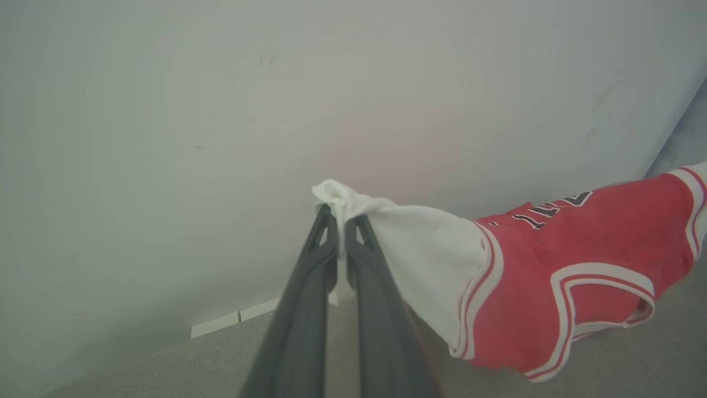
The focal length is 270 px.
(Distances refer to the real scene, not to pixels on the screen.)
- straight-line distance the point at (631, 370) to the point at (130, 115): 53.7 cm
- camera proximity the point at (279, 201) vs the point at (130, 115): the point at (130, 115)
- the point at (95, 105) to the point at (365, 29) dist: 26.6 cm
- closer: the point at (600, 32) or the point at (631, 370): the point at (631, 370)
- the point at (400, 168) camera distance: 38.5 cm
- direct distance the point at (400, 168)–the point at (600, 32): 34.0 cm
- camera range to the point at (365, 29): 27.4 cm
